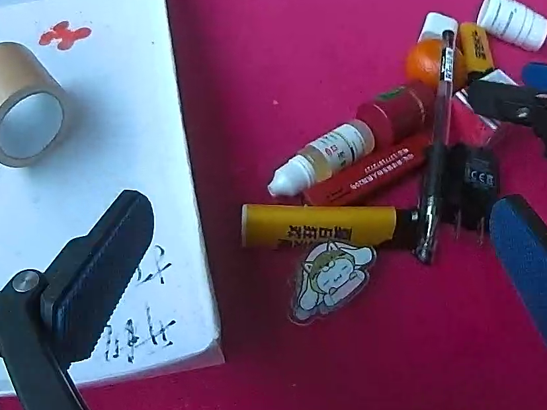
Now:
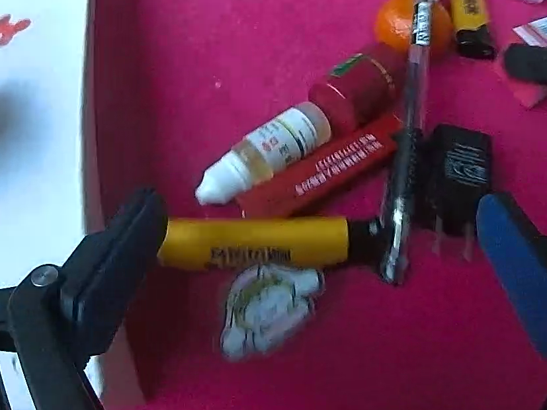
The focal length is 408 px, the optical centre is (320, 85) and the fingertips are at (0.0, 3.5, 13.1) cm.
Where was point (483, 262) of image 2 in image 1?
[492, 251]
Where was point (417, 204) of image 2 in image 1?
[443, 202]
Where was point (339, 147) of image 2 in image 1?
[382, 157]
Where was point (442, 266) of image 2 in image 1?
[462, 252]
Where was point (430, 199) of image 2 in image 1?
[453, 199]
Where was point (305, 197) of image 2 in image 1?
[357, 192]
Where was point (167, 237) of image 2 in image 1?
[245, 218]
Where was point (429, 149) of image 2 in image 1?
[452, 160]
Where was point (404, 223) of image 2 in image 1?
[434, 216]
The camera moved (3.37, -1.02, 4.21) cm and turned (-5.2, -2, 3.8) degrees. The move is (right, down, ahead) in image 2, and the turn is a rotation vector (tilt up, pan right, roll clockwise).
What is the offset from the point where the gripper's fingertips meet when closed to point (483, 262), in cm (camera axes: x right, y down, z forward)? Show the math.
In image 1: (492, 251)
Lens distortion: large, but it has little effect on this depth
Corrected for the turn = (492, 251) rotated by (5.2, 2, -3.8) degrees = (513, 200)
Parallax in y = 200 − 262 = -62 px
Pixels from centre = 200 − 85 = 115 px
Depth = (focal length × move down − pixels from centre × move ahead) ÷ parallax = (408 × (-1.02) − 115 × 4.21) ÷ (-62) = (-416.16 − 484.15) ÷ (-62) = -900.31 ÷ (-62) = 14.5 cm
Right of the camera ≈ 6.6 cm
Down from the camera ≈ 7.2 cm
From the fingertips = (right, down, depth) − fingertips = (6.6, 7.2, 14.5) − (0.0, 3.5, 13.1) = (6.6, 3.7, 1.4) cm
Would closing now pinch that exact spot? no
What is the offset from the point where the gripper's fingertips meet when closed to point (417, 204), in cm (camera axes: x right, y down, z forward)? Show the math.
In image 1: (443, 202)
Lens distortion: small
Corrected for the turn = (443, 202) rotated by (5.2, 2, -3.8) degrees = (462, 155)
Parallax in y = 155 − 204 = -49 px
Pixels from centre = 155 − 85 = 70 px
Depth = (focal length × move down − pixels from centre × move ahead) ÷ parallax = (408 × (-1.02) − 70 × 4.21) ÷ (-49) = (-416.16 − 294.7) ÷ (-49) = -710.86 ÷ (-49) = 14.5 cm
Right of the camera ≈ 3.7 cm
Down from the camera ≈ 4.4 cm
From the fingertips = (right, down, depth) − fingertips = (3.7, 4.4, 14.5) − (0.0, 3.5, 13.1) = (3.7, 0.9, 1.4) cm
Would closing now pinch that exact spot? maybe
